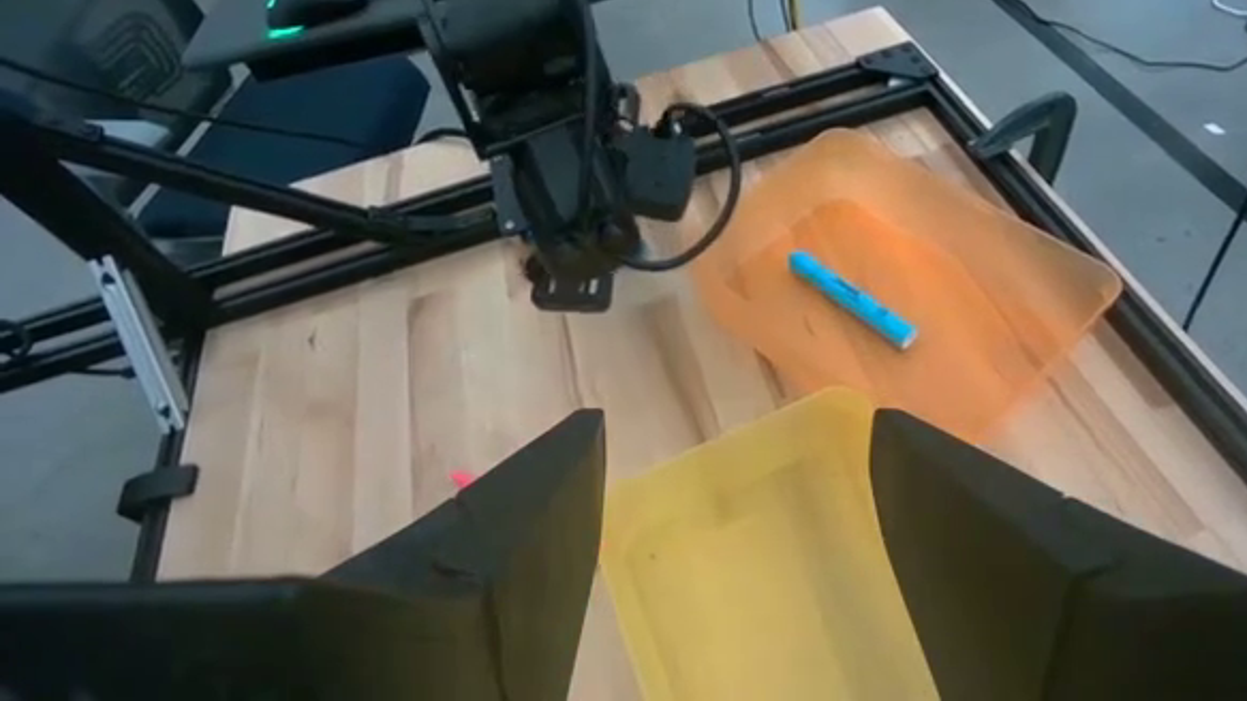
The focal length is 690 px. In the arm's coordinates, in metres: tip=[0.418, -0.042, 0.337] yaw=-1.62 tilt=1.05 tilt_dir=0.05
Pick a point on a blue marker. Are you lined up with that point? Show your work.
Blue marker: pixel (843, 293)
Where the gripper would land if lowered straight down: below the image
Gap right in the image ≈ 0.064 m
Gap up in the image ≈ 0.297 m
Image right, in the arm's axes = (cos(yaw), sin(yaw)) = (cos(-1.62), sin(-1.62)) = (-0.049, -0.999)
Image up, in the arm's axes = (-sin(yaw), cos(yaw)) = (0.999, -0.049)
Move = gap right × image right + gap up × image up = 0.064 × (-0.049, -0.999) + 0.297 × (0.999, -0.049) = (0.294, -0.078) m
Target = tip + move = (0.418, -0.042) + (0.294, -0.078) = (0.712, -0.120) m
Distance to move = √(0.294² + (-0.078)²) = 0.304 m
Lined up (within 0.02 m)? 0.304 ≥ 0.02, so no
